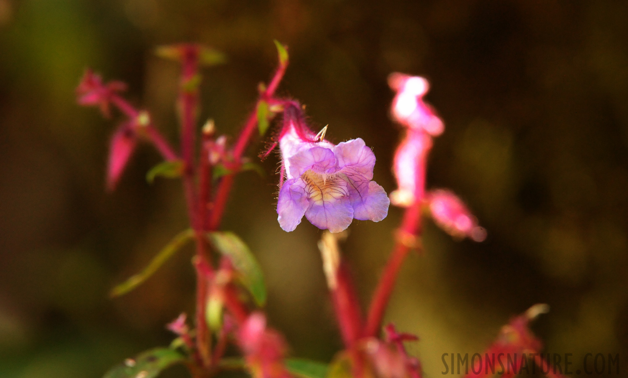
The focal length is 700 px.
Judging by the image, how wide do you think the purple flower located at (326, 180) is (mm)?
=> It's about 31 mm across.
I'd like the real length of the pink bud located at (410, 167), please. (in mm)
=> around 26 mm
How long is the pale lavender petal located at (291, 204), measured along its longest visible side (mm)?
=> It's about 13 mm long.
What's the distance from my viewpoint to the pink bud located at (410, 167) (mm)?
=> Looks like 234 mm.
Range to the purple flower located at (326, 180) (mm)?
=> That's 178 mm.
